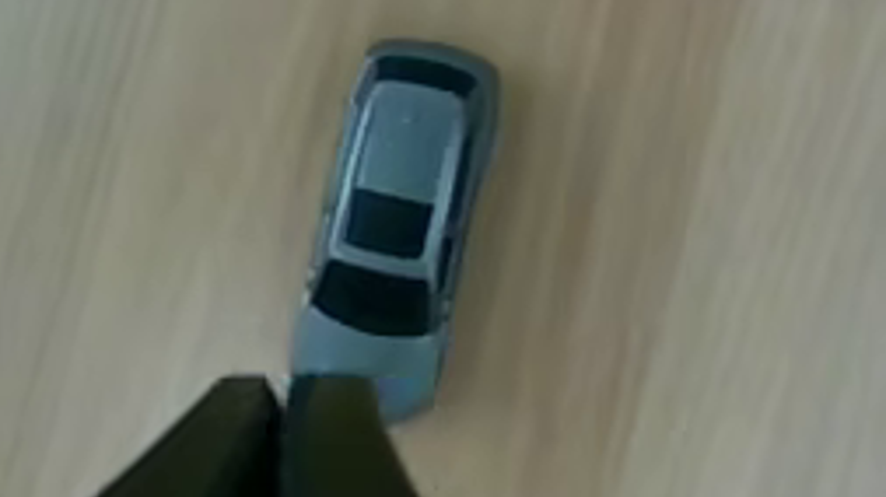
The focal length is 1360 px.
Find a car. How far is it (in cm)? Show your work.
Location: (414, 155)
Endpoints: (325, 212), (465, 244)
Size in pixels = sqrt((465 - 325)^2 + (244 - 212)^2) = 144 px
Real size ≈ 2.5 cm
Distance = focal length * real size / size in pixels = 1360 * 2.5 / 144 = 23.6 cm
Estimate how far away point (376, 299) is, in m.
0.235
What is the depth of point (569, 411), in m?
0.251
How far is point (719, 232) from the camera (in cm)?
25.2
